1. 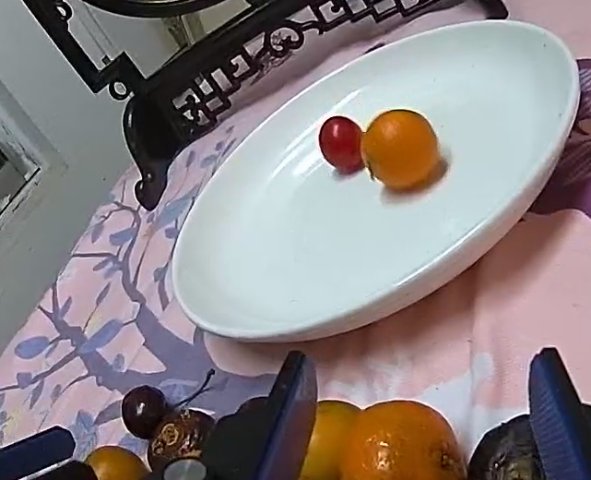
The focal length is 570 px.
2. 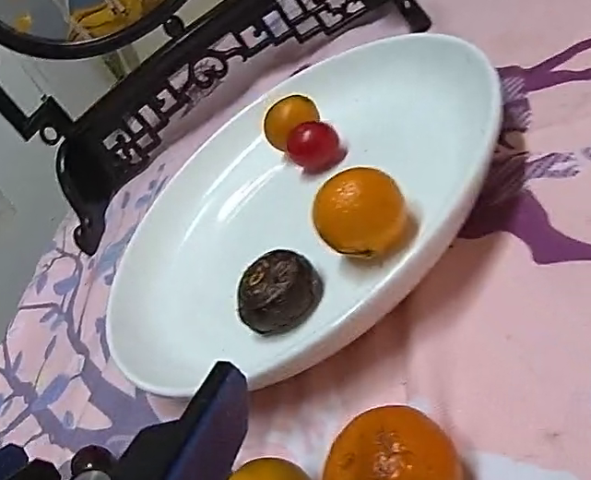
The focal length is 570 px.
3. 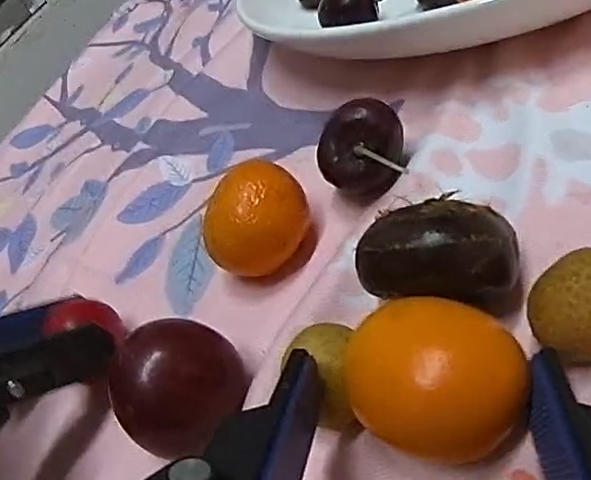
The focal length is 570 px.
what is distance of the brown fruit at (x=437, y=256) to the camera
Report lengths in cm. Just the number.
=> 12.1
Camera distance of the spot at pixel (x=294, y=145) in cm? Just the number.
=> 23.1
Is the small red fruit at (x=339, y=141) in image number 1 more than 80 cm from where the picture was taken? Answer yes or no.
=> No
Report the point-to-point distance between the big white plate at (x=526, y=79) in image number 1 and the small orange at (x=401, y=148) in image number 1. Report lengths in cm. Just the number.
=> 8.7
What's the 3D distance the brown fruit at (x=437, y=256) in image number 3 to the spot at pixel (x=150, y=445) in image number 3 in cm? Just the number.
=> 9.3
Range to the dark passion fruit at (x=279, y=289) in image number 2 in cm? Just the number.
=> 25.1
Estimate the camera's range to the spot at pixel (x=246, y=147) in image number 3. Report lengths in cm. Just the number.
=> 24.9
